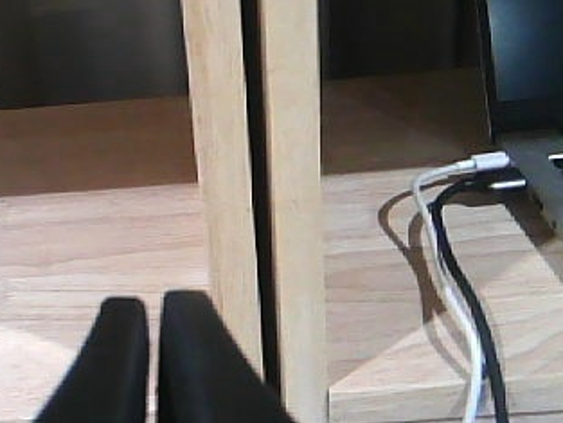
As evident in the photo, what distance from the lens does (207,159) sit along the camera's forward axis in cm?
29.3

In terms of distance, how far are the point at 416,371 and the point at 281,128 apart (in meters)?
0.12

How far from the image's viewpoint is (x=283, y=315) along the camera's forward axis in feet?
1.10

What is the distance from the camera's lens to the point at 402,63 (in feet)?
2.25

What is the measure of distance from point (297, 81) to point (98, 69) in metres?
0.41

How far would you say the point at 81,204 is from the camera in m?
0.48

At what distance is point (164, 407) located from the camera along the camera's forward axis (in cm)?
10.2

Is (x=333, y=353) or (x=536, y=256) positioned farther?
(x=536, y=256)

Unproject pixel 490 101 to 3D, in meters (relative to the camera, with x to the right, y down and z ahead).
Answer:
(0.112, -0.060, 0.504)

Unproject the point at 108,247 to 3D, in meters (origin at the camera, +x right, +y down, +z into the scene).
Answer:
(-0.086, 0.019, 0.442)

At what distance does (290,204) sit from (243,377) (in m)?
0.22

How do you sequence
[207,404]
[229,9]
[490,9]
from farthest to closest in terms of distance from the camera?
1. [490,9]
2. [229,9]
3. [207,404]

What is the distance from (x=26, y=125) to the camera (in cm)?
58.1

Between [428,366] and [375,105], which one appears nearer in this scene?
[428,366]

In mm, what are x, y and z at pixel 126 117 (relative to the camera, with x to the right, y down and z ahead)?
(-102, -62, 584)

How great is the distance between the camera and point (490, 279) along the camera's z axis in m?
0.42

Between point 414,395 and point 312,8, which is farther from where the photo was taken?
point 414,395

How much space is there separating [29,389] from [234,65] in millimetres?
164

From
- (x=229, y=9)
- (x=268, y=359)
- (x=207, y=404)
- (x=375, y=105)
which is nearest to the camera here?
(x=207, y=404)

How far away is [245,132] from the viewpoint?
29.3cm

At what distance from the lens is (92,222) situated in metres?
0.46

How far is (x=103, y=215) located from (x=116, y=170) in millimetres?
51

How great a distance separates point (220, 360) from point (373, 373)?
0.27 m
